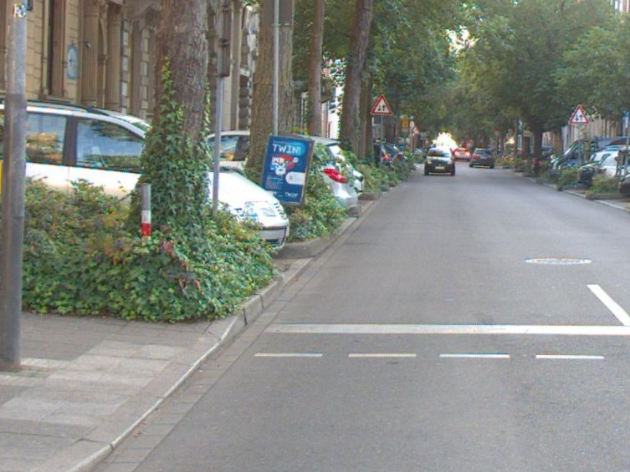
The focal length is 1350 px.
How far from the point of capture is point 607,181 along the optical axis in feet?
139

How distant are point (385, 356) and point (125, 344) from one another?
185 cm

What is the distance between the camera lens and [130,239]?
11.6 m

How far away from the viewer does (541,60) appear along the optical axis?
64709mm

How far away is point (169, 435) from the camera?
738 cm

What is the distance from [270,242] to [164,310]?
3303 millimetres

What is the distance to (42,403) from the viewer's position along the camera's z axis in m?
7.82

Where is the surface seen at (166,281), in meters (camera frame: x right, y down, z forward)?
(-1.15, 0.34, 10.99)

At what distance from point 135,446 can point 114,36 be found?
2754cm

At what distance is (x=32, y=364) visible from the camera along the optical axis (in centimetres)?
898

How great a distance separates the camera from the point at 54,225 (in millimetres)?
11895

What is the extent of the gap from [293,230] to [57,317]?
5620 mm

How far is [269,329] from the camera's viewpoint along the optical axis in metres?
11.3

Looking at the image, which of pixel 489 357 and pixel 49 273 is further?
pixel 49 273

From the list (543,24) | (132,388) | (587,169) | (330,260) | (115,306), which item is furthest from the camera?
(543,24)

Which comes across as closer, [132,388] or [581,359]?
[132,388]

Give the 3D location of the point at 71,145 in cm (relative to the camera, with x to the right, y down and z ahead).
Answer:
(-265, -96, 1533)

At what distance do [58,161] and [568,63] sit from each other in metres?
50.1

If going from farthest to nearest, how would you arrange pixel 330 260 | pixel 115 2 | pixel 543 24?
pixel 543 24
pixel 115 2
pixel 330 260

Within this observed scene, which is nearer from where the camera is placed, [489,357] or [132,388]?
[132,388]

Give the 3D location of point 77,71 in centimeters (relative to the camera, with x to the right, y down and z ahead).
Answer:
(-531, -357, 3134)

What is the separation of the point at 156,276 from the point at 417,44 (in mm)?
39396

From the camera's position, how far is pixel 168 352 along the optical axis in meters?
9.73
